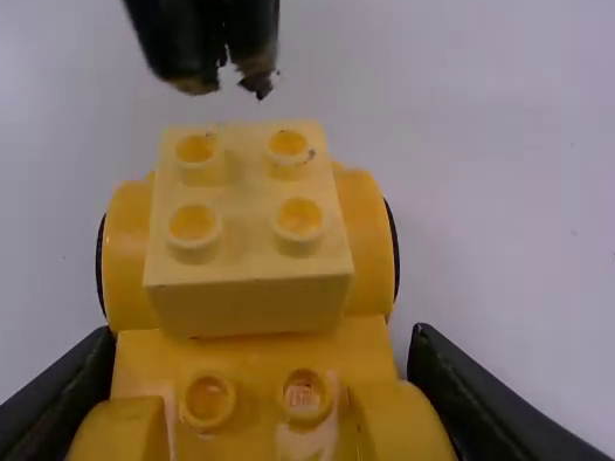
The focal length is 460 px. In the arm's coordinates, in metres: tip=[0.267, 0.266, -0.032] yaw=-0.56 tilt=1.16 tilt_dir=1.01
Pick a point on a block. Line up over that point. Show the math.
Block: pixel (247, 255)
Spot straight below the gripper: (266, 353)
Offset right in the picture ≈ -0.004 m
Offset up in the picture ≈ 0.004 m
Picture right, in the arm's axes = (cos(yaw), sin(yaw)) = (cos(-0.56), sin(-0.56)) = (0.847, -0.531)
Picture up, in the arm's axes = (-sin(yaw), cos(yaw)) = (0.531, 0.847)
Move = offset right × picture right + offset up × picture up = -0.004 × (0.847, -0.531) + 0.004 × (0.531, 0.847) = (-0.001, 0.006) m
Target = tip + move = (0.267, 0.266) + (-0.001, 0.006) = (0.266, 0.272) m
Distance to move = √((-0.001)² + 0.006²) = 0.006 m
Lined up to begin with (within 0.02 m)? 0.006 < 0.02, so yes
